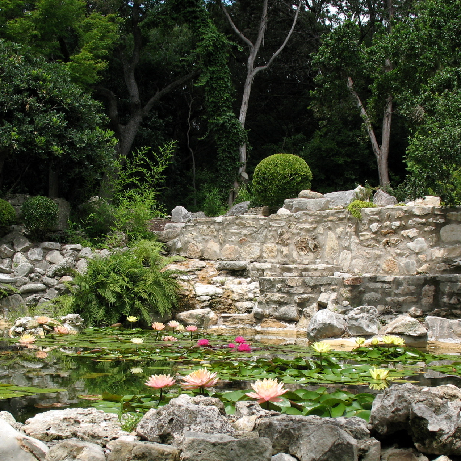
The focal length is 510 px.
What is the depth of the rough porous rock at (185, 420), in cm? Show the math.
Edges: (135, 430), (228, 417)
Real size ≈ 31.5 cm
Size in pixels = √((228 - 135)² + (430 - 417)²) = 94 px
Distance from the camera = focal length · real size / size in pixels = 510 · 31.5 / 94 = 170.9 cm
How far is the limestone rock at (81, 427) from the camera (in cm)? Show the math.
Edges: (24, 424), (128, 433)
Real size ≈ 37.9 cm
Size in pixels = √((128 - 24)² + (433 - 424)²) = 104 px
Distance from the camera = focal length · real size / size in pixels = 510 · 37.9 / 104 = 185.9 cm
